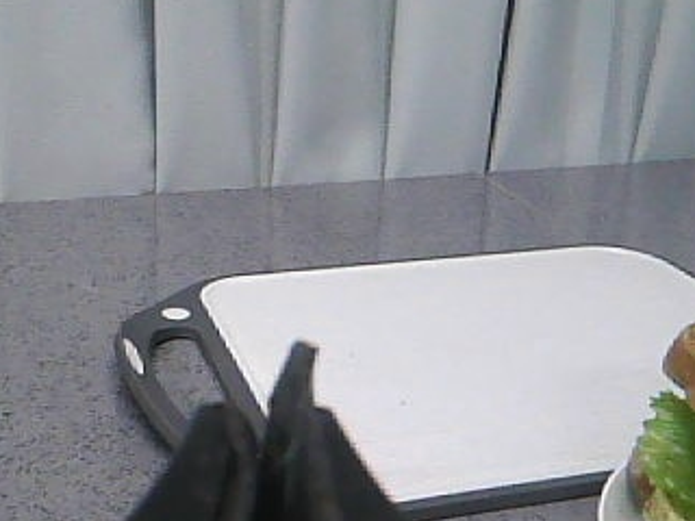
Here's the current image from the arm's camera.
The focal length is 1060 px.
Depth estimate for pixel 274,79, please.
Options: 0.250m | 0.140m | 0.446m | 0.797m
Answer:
0.797m
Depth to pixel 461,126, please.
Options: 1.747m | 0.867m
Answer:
0.867m
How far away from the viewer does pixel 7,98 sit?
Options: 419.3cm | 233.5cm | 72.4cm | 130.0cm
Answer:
72.4cm
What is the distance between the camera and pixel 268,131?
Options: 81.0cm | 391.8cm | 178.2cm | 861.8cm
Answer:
81.0cm
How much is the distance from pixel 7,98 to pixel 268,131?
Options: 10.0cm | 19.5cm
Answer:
19.5cm
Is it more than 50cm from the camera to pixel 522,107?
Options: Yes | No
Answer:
Yes
